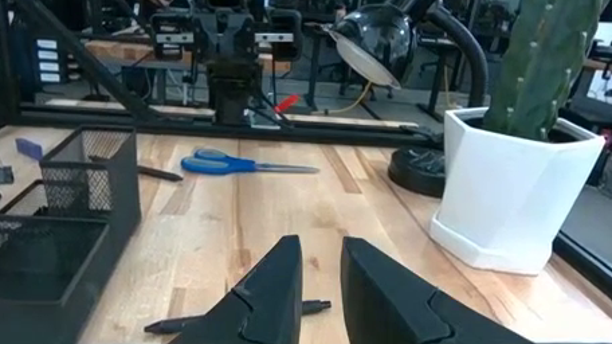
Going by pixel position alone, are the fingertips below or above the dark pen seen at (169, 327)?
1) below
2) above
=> 2
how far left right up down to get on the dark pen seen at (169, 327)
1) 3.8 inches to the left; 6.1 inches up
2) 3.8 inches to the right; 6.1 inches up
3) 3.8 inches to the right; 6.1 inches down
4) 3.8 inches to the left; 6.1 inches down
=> 4
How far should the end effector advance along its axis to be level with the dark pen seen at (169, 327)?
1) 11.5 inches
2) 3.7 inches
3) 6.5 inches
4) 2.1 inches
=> 3
